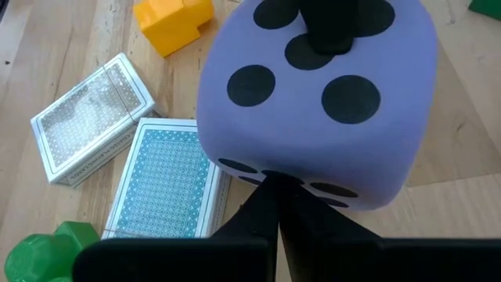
Does the teal card pack near (167, 188) appear somewhere other than left of the photo's centre?
no
If a scanner read this picture from top to bottom, which of the white card pack near (92, 117) or the teal card pack near (167, 188) would get scanned first?
the white card pack
